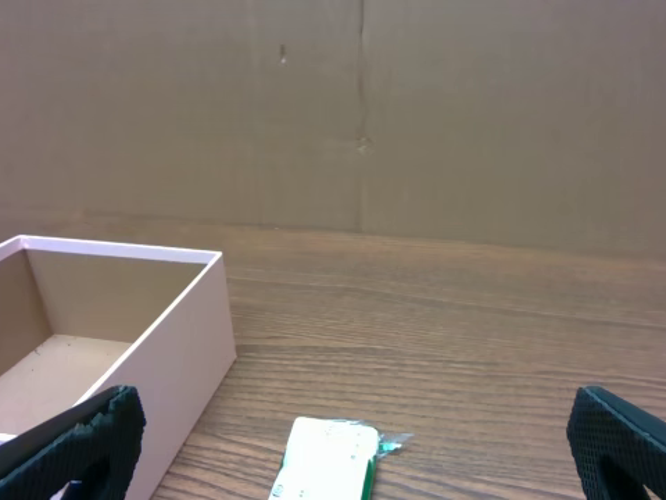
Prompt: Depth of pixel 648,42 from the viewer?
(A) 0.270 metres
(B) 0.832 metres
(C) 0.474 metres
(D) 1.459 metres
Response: (C)

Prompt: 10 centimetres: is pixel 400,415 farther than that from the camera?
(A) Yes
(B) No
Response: (A)

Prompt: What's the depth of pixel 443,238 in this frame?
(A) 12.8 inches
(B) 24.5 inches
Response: (B)

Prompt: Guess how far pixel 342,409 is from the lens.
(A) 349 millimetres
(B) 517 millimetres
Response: (A)

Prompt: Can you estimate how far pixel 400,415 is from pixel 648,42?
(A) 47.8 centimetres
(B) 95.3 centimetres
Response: (A)

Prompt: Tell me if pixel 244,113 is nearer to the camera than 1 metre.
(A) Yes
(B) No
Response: (A)

